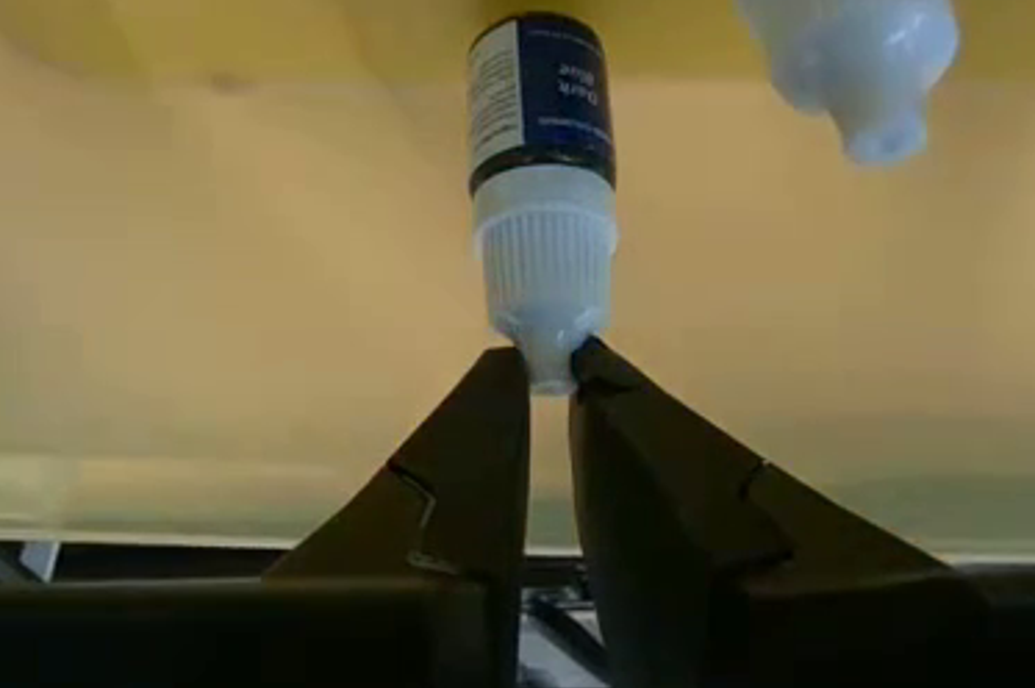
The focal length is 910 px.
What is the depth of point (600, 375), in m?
0.098
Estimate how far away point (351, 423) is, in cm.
23.8
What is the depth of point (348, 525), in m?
0.065
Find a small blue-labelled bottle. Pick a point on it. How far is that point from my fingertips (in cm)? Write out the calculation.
Where the fingertips would meet: pixel (565, 398), depth ≈ 10.9 cm
Small blue-labelled bottle: pixel (534, 167), depth ≈ 10.4 cm
Forward = object depth - fingertip depth = 10.4 - 10.9 = -0.5 cm
Right of the fingertips ≈ -0.4 cm
Down from the fingertips ≈ -2.7 cm
Total distance = sqrt(forward^2 + right^2 + down^2) = sqrt((-0.5)^2 + (-0.4)^2 + (-2.7)^2) = 2.8 cm
